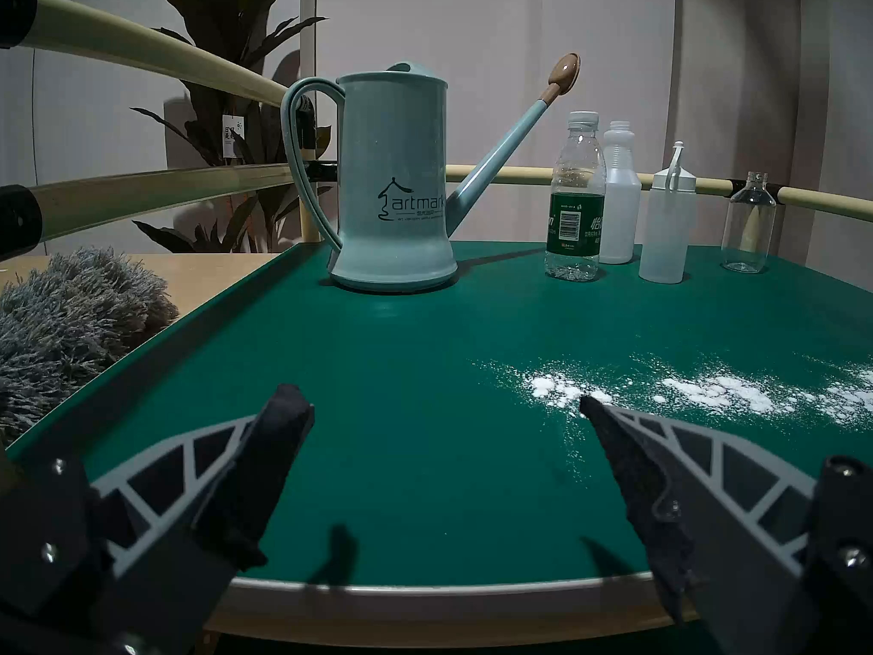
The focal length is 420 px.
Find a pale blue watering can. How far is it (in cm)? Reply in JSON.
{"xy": [391, 245], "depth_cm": 40.3}
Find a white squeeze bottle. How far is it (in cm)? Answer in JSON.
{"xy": [673, 201], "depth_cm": 44.9}
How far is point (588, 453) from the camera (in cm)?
19.1
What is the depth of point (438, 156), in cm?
40.9
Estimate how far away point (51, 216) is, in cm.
16.5
